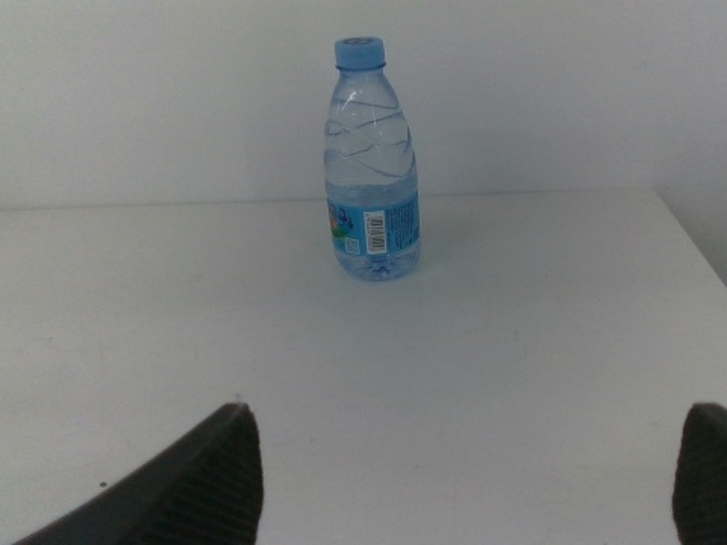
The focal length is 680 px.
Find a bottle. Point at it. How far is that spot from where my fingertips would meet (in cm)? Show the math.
Where the fingertips would meet: at (465, 460), depth ~ 11.9 cm
Bottle: at (370, 159), depth ~ 46.2 cm
Ahead = object depth - fingertip depth = 46.2 - 11.9 = 34.3 cm
Right of the fingertips ~ -4.3 cm
Down from the fingertips ~ -11.1 cm
Straight-line distance = sqrt(ahead**2 + right**2 + down**2) = sqrt(34.3**2 + (-4.3)**2 + (-11.1)**2) = 36.3 cm
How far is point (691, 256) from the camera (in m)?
0.527
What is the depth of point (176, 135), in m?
0.607
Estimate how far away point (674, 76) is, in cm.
59.0
